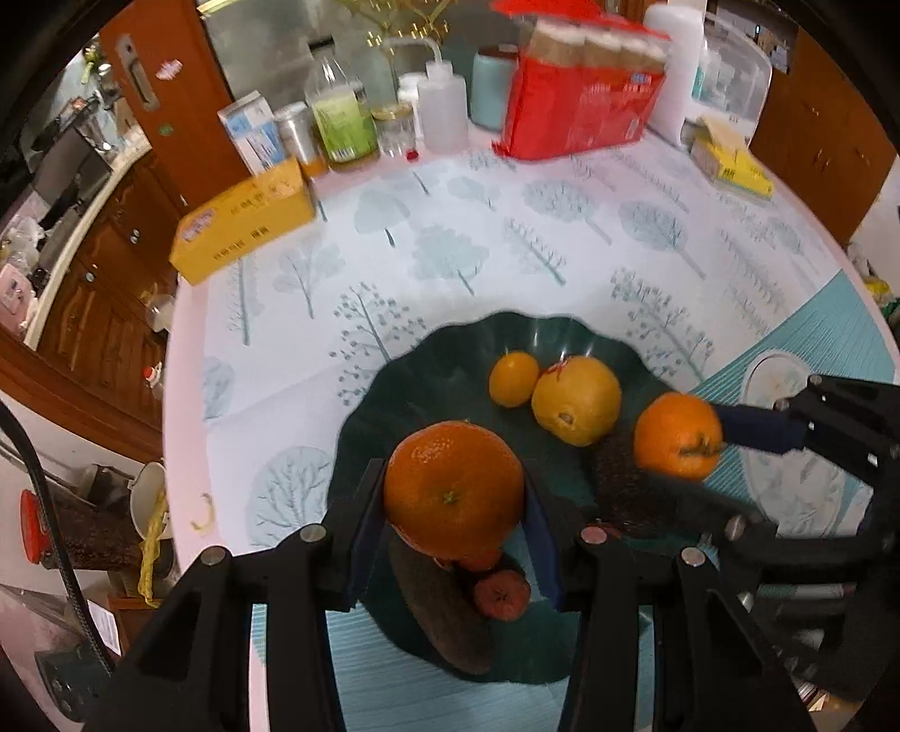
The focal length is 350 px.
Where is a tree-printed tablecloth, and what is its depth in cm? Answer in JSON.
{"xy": [506, 237], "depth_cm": 30.6}
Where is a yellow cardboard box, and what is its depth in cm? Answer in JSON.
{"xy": [242, 223], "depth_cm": 30.1}
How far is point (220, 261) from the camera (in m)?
0.32
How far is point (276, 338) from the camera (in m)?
0.28
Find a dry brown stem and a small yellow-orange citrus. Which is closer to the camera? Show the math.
Dry brown stem: pixel (700, 450), depth ~ 10.1 cm
Small yellow-orange citrus: pixel (513, 379), depth ~ 20.8 cm
Compare the depths: 10.1 < 20.8
Closer to the camera: dry brown stem
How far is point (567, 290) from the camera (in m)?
0.28
